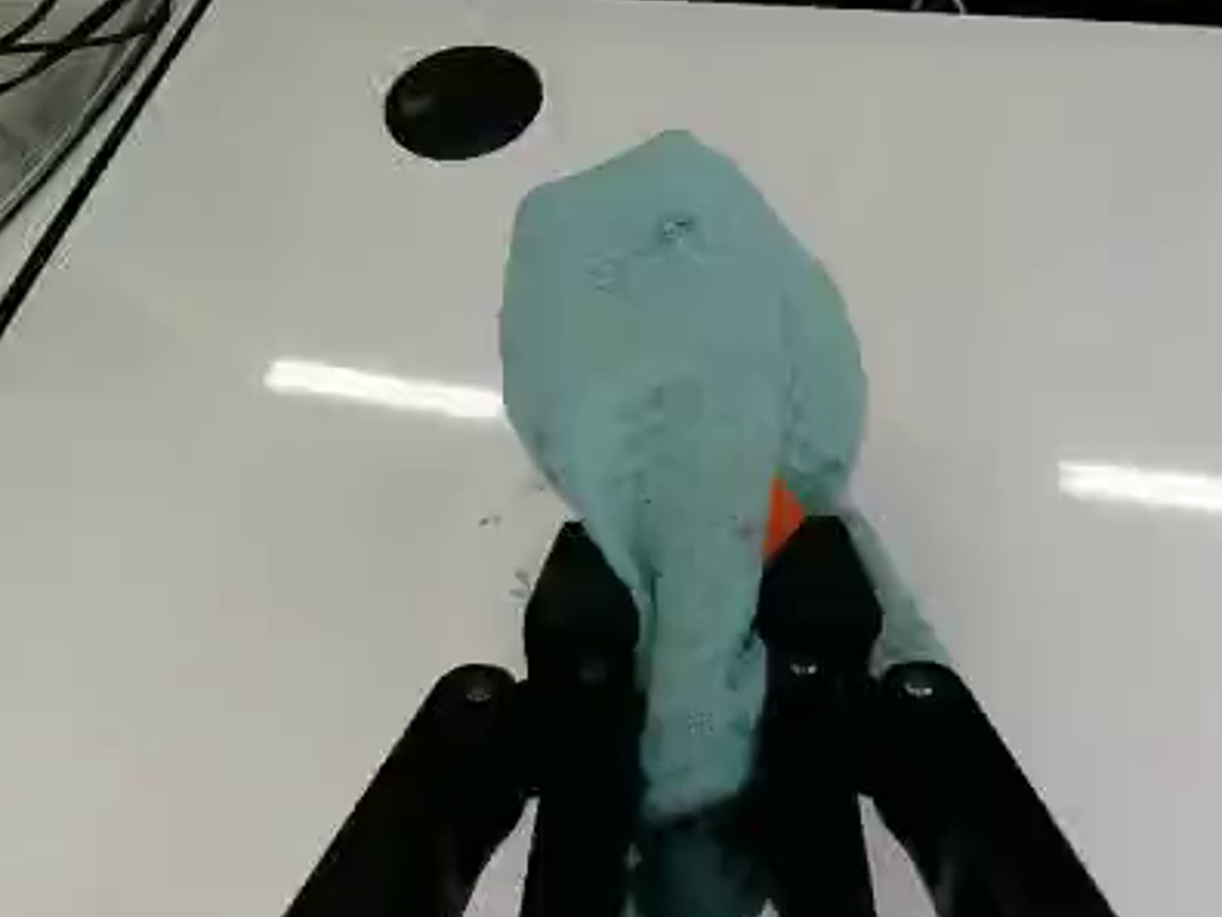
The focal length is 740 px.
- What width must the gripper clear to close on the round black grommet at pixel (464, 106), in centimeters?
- 8.7 centimeters, roughly.
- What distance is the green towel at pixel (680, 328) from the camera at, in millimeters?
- 129 millimeters from the camera.
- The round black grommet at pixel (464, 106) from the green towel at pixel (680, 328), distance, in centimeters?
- Looks like 32.4 centimeters.
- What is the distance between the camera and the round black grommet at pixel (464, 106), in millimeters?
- It's 398 millimeters away.
